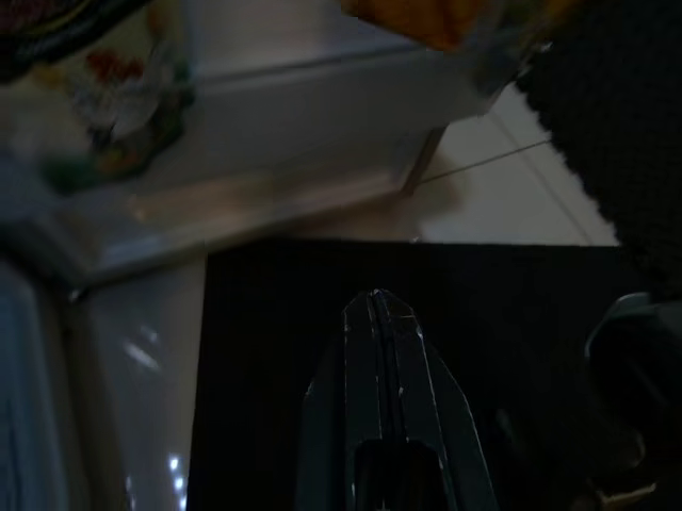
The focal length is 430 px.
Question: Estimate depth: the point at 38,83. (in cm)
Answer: 22.5 centimetres

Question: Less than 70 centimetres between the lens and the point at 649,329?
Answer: yes

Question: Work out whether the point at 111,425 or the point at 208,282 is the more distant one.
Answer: the point at 208,282

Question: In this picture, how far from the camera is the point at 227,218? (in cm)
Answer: 58.3 centimetres

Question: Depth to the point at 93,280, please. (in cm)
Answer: 55.3 centimetres

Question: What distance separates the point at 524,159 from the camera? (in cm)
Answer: 83.2 centimetres

